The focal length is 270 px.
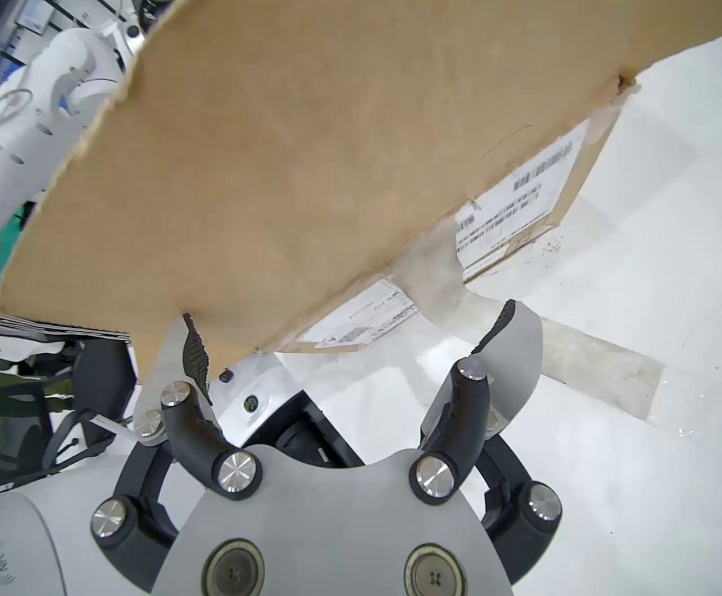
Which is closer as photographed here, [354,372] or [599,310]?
[599,310]

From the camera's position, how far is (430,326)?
0.278m

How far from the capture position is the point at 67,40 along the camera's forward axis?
26.4 centimetres

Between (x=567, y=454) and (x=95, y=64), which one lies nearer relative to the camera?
(x=567, y=454)

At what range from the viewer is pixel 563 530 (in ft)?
0.653

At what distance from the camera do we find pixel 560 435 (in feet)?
0.698

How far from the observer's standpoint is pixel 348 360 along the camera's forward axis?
313 millimetres

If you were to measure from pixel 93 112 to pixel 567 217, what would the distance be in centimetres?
53.4

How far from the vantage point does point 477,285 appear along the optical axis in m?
0.265

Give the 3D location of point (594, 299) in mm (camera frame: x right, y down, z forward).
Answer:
(218, 4, 219)

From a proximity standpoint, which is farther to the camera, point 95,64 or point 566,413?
point 95,64

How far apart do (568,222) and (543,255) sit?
1.55 inches

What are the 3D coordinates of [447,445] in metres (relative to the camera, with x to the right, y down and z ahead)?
(0.026, 0.037, 0.066)

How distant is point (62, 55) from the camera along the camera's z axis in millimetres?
264

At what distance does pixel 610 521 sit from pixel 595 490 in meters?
0.025

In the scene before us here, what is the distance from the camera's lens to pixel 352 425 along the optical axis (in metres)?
0.298

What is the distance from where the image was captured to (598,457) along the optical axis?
198mm

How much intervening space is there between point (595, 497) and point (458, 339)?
0.534 feet

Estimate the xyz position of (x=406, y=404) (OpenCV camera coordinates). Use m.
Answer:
(0.064, 0.114, 0.277)

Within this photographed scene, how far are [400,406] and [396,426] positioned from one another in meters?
0.022

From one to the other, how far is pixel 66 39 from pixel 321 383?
48.9cm
